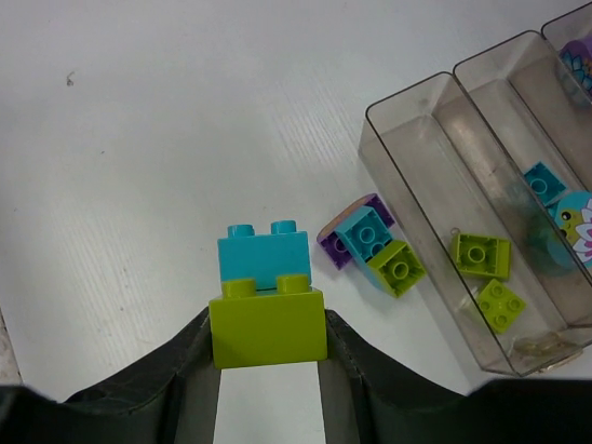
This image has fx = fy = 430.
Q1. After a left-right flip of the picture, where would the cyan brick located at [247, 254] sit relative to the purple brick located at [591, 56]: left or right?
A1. Right

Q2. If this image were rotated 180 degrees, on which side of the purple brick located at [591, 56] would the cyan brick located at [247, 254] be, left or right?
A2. Right

